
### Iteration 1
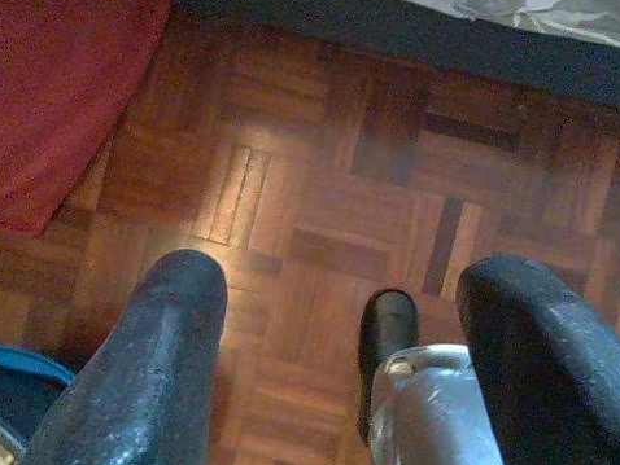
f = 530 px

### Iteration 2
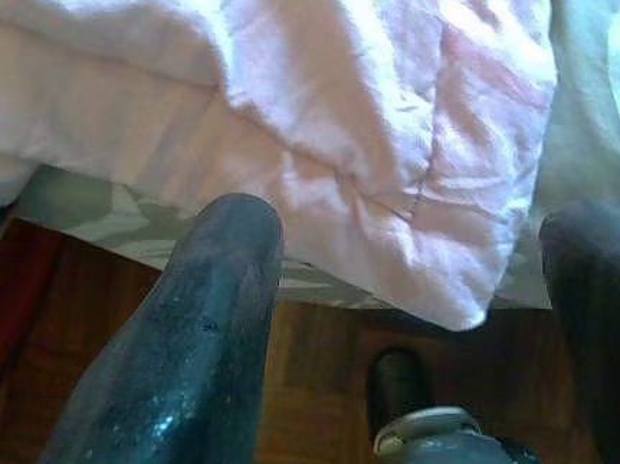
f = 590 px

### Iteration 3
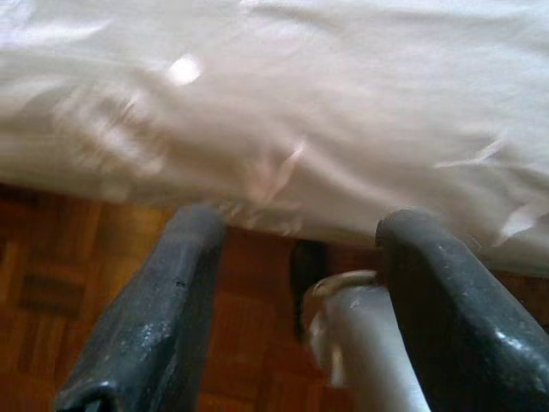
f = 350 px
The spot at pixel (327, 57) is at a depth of 23cm.
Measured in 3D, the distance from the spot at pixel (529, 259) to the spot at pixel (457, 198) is 8cm.
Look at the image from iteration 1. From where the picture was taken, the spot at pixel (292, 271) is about 66cm away.
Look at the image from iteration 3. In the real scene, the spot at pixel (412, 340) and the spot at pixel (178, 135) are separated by 21cm, point to point.
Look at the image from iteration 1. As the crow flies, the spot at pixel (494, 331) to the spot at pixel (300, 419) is 61cm.
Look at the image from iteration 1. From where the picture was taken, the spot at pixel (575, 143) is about 67cm away.
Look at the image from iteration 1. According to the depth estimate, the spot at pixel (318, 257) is 66cm from the camera.
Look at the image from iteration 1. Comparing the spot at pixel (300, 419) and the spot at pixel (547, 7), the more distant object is the spot at pixel (300, 419).
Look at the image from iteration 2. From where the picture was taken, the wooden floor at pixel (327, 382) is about 67cm away.
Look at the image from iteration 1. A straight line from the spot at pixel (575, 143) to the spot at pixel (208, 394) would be 70cm long.
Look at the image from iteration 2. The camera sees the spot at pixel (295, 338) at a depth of 68cm.
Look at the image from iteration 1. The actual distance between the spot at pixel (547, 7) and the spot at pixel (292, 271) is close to 40cm.
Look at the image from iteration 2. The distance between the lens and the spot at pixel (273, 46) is 21cm.
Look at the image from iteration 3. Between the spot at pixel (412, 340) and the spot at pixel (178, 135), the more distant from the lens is the spot at pixel (178, 135).
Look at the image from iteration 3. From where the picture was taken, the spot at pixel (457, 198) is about 23cm away.
